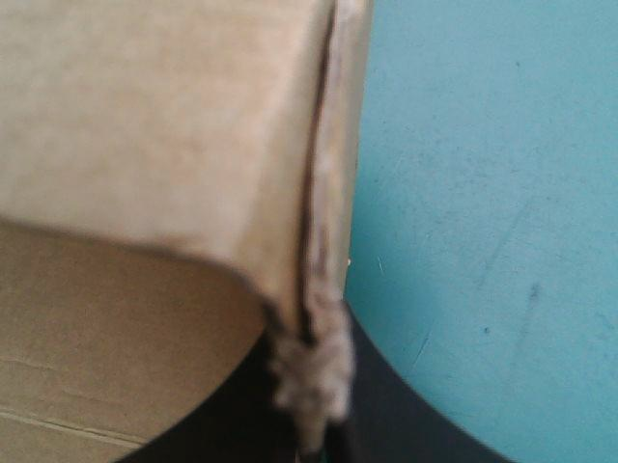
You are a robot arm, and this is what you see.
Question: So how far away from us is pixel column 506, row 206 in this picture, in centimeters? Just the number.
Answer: 30

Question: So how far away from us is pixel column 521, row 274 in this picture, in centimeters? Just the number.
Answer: 30

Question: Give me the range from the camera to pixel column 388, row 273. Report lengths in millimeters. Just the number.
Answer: 310

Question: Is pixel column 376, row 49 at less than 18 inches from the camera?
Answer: yes

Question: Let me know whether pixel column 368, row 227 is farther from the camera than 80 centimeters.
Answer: no

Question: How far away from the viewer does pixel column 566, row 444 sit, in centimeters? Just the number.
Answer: 29

